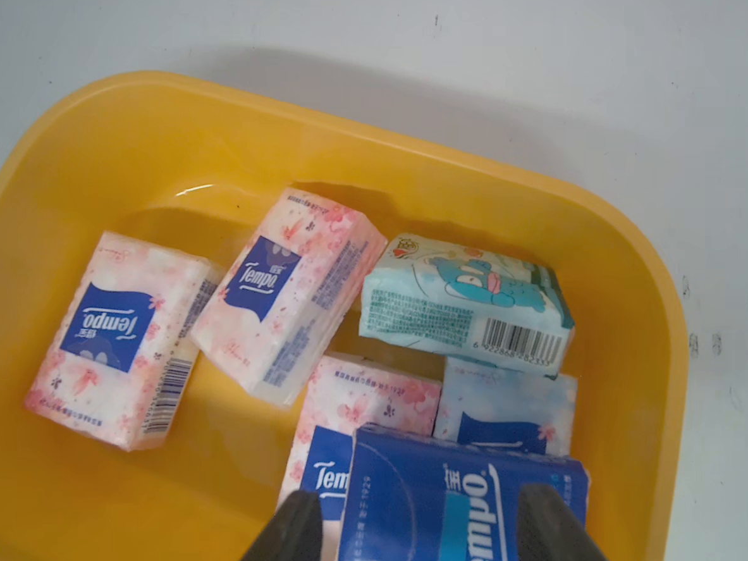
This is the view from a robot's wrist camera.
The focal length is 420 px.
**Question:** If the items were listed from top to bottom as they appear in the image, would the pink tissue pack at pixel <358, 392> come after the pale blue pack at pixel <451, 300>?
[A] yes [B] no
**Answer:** A

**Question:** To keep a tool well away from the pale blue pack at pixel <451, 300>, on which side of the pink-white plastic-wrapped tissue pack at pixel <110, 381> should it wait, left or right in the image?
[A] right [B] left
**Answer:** B

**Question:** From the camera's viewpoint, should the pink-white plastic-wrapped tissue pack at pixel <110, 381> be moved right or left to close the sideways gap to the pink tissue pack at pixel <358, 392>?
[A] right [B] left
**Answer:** A

